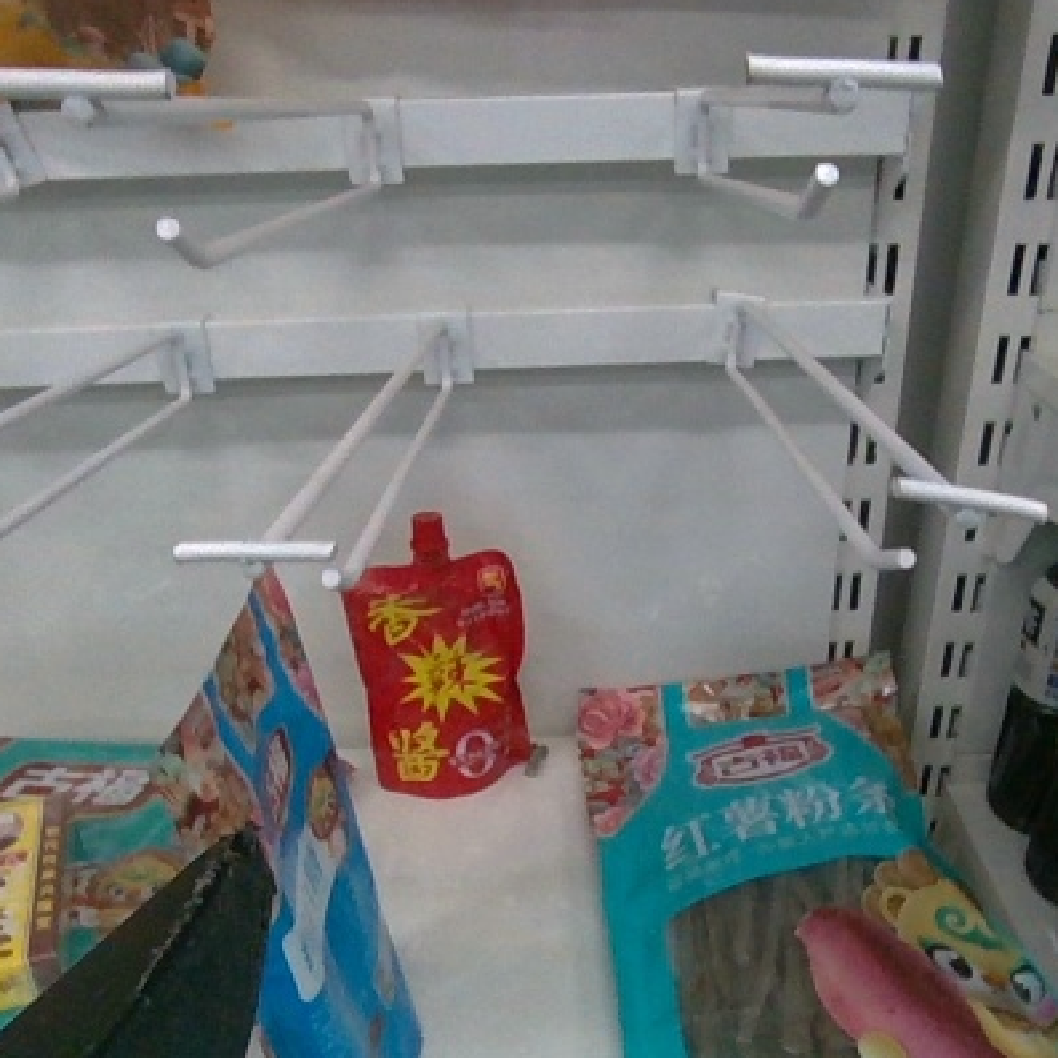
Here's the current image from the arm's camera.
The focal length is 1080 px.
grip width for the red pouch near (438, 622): 9.4 cm
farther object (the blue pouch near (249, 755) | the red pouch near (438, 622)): the red pouch
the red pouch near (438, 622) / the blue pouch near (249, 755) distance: 24.2 cm
